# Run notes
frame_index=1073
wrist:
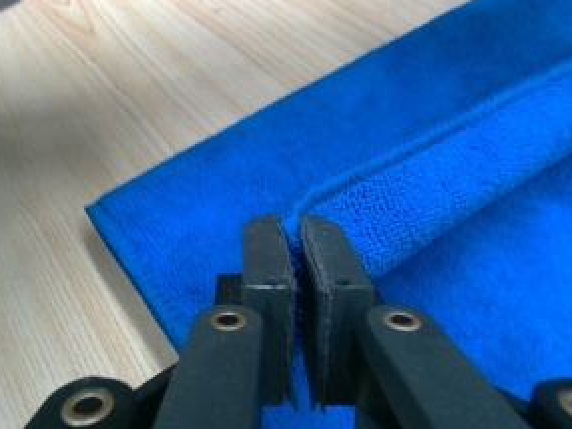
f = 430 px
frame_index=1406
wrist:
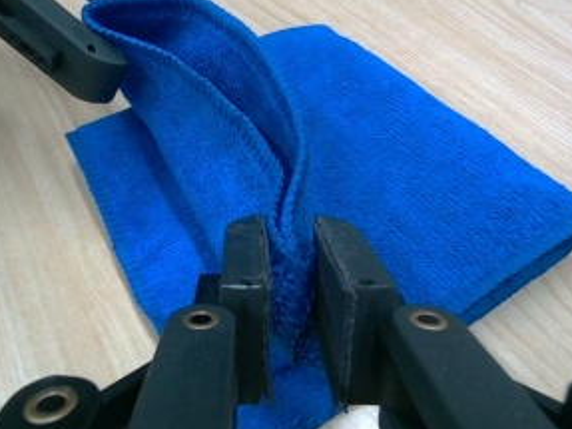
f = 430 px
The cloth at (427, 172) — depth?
15.8 centimeters.
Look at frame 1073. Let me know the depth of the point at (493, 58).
23.0 centimeters.
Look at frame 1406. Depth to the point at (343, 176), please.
16.4 centimeters.
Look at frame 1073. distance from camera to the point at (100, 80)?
22.0 centimeters.
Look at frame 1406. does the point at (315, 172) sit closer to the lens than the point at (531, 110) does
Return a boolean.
True
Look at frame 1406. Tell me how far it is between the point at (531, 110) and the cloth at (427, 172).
8.0 centimeters.
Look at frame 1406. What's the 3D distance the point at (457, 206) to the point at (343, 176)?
4.0 centimeters.
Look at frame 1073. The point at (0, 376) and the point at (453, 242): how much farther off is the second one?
3.3 centimeters.
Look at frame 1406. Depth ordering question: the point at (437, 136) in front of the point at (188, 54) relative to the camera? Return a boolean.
False
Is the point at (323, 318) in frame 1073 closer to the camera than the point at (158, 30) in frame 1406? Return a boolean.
True
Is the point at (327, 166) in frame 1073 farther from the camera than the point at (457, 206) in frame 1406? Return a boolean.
True
